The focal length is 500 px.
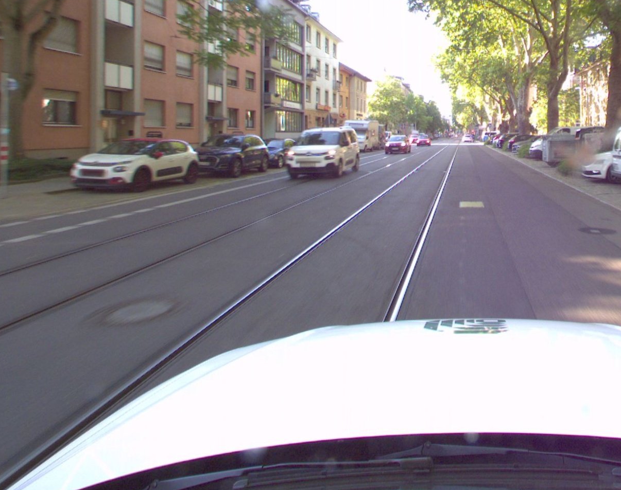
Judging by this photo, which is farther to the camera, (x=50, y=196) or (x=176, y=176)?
(x=176, y=176)

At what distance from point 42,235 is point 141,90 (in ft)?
63.6

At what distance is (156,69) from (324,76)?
31.6m

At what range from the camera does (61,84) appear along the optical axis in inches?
878

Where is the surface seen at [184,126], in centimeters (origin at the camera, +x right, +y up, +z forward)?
(-686, 680, 3107)

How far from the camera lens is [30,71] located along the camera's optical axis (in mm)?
18008

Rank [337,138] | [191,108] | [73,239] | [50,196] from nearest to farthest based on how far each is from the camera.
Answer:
[73,239] < [50,196] < [337,138] < [191,108]

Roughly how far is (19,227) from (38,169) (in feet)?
26.2

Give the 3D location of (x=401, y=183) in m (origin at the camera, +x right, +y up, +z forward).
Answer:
(2.79, 1.81, 15.35)

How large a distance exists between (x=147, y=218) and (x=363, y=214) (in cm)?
394

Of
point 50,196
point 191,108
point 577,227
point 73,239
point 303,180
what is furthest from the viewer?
point 191,108

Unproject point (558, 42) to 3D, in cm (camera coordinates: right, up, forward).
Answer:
(1531, 1223, 2713)

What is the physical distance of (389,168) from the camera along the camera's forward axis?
69.7 ft

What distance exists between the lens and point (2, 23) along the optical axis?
19.9 metres

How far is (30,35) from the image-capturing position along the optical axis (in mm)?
17862

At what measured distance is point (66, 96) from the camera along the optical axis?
22916 mm

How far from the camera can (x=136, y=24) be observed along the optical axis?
2540 cm

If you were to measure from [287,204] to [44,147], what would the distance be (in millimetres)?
14263

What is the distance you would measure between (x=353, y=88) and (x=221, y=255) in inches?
2575

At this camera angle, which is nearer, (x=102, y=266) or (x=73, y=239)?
(x=102, y=266)

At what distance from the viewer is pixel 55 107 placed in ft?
74.0

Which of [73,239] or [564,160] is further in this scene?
[564,160]

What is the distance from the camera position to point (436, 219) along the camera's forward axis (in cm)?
859
